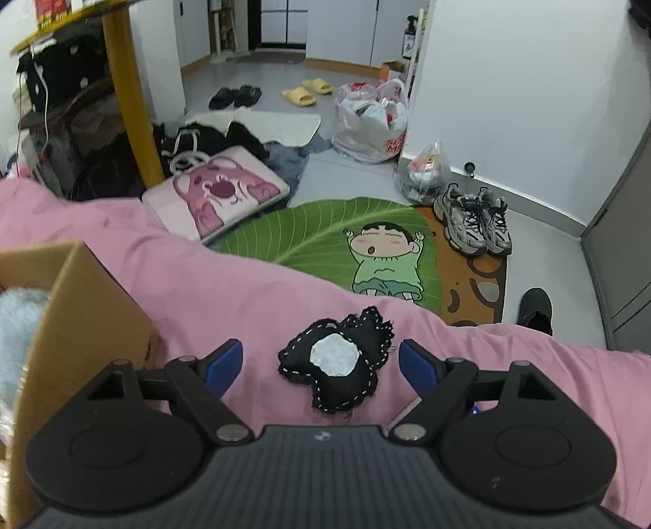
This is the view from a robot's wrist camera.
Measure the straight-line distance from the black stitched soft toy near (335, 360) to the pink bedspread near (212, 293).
10.1 cm
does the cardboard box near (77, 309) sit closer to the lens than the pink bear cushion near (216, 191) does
yes
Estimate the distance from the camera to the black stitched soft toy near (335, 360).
16.7 cm
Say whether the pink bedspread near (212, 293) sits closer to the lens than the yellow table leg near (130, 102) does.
yes
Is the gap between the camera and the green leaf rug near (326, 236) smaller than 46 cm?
no
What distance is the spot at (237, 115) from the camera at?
128.4 cm
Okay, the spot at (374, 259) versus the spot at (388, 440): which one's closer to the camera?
the spot at (388, 440)
